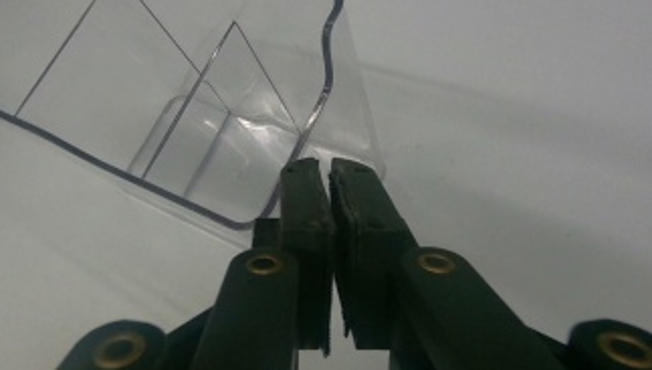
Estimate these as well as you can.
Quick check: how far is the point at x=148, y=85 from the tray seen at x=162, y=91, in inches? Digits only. 0.5
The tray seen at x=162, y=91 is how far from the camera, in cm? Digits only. 24.0
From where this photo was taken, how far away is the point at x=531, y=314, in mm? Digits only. 161
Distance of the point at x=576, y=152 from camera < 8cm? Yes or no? No
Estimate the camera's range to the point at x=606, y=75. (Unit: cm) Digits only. 18.4
